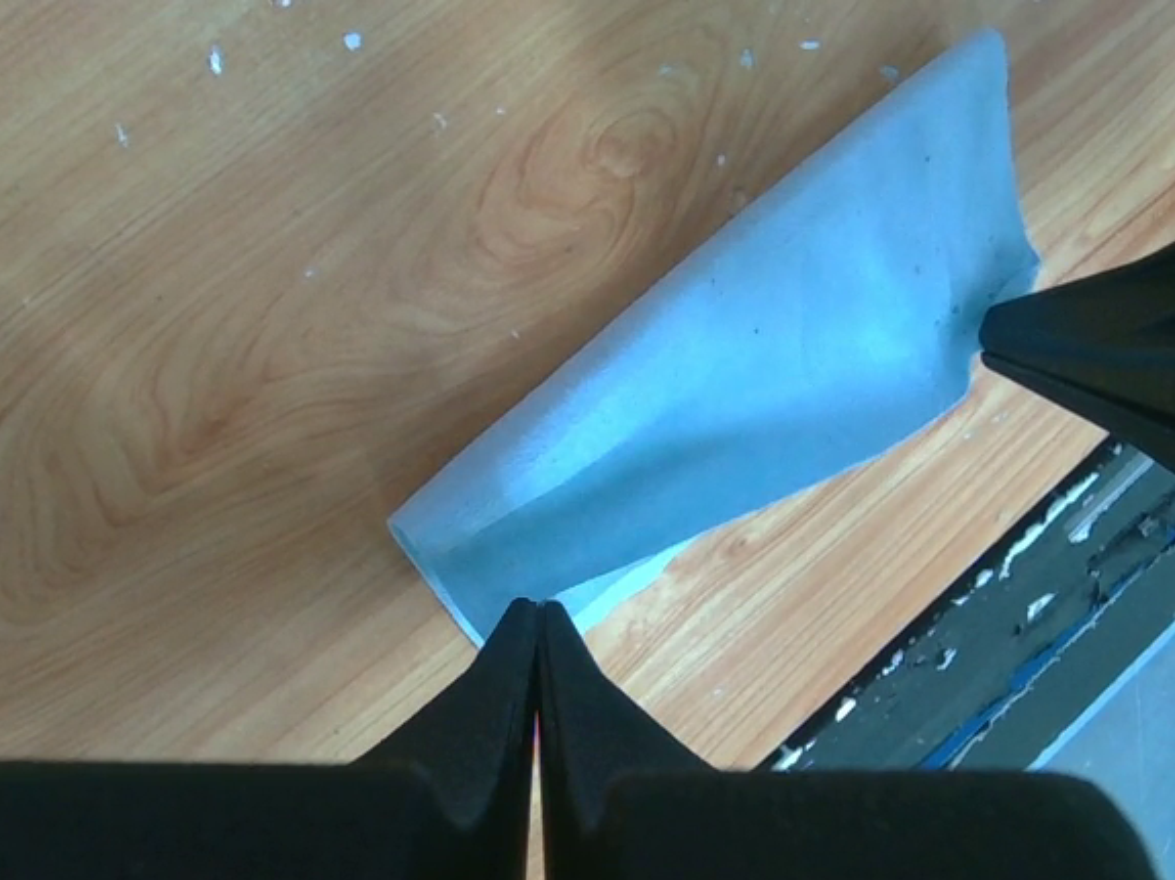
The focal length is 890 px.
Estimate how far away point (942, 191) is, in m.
0.171
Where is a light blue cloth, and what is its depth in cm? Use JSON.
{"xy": [789, 353], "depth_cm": 17.1}
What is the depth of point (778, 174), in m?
0.161
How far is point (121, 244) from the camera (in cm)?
11.3
